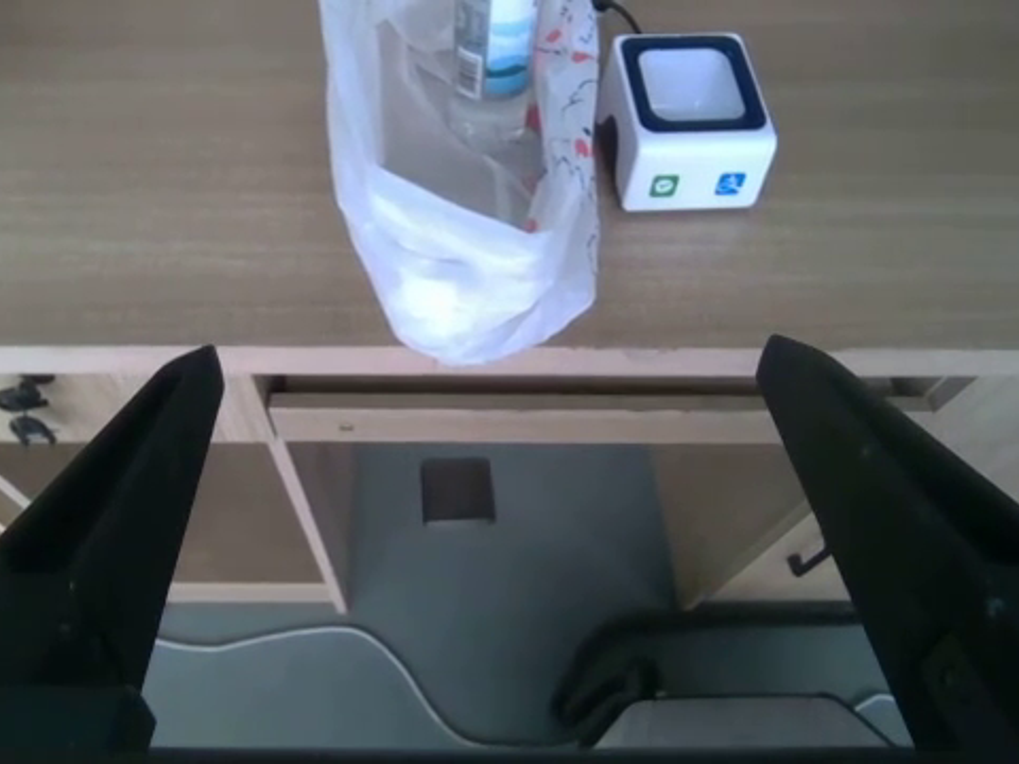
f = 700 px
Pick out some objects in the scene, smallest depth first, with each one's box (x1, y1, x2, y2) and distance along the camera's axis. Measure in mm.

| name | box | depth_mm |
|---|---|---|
| white plastic bag | [321, 0, 599, 365] | 329 |
| plastic water bottle | [450, 0, 539, 151] | 440 |

